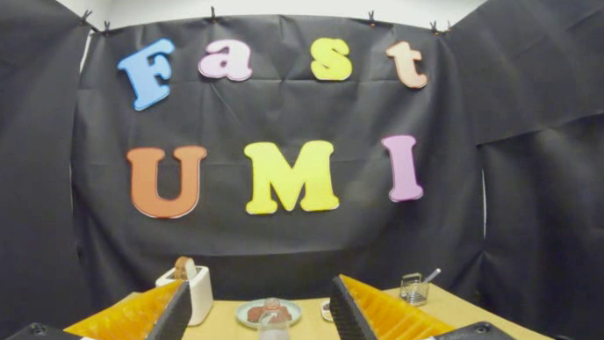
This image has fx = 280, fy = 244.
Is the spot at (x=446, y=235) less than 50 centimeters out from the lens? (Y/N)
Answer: N
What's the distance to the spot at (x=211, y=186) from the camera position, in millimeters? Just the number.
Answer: 1010
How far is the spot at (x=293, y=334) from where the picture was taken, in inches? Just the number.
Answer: 26.4
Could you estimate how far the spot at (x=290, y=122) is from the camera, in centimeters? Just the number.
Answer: 111.0
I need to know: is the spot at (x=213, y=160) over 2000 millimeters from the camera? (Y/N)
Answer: N
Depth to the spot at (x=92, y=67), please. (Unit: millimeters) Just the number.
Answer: 951
